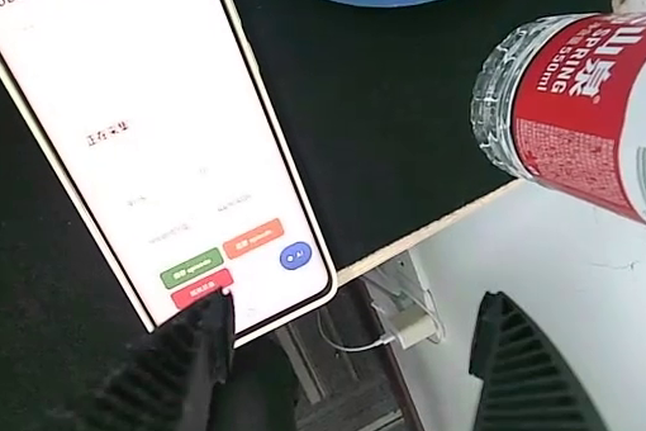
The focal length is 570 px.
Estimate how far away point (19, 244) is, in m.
0.20
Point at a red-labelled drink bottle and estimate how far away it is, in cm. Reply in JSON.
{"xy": [588, 102], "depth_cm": 17.5}
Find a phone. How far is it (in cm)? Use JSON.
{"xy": [114, 43], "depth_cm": 18.6}
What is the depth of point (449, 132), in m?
0.24
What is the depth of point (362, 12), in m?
0.22
